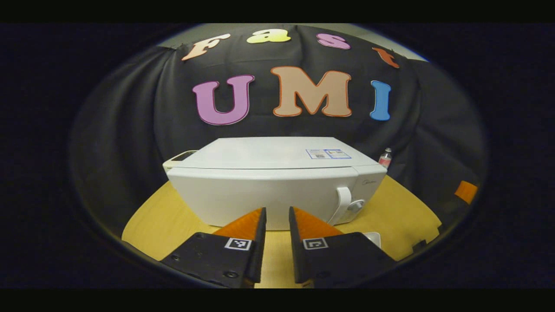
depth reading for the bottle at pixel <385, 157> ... 52.1 cm
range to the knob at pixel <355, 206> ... 23.3 cm
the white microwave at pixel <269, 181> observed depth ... 19.5 cm
